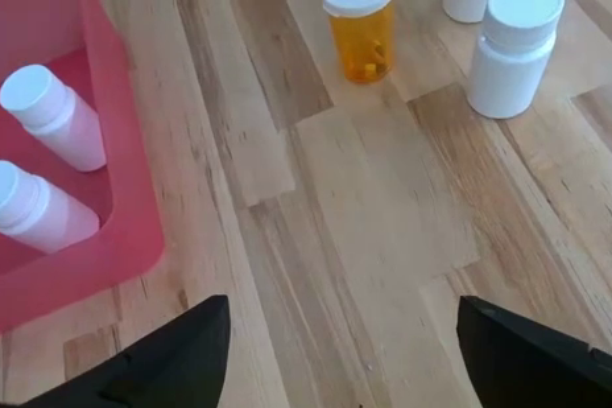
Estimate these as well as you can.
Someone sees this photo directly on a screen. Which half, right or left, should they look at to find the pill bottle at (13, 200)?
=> Left.
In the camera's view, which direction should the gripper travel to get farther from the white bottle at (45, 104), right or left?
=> Right.
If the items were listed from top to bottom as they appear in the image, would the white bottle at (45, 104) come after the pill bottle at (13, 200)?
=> No.
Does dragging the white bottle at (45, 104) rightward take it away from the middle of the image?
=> No.
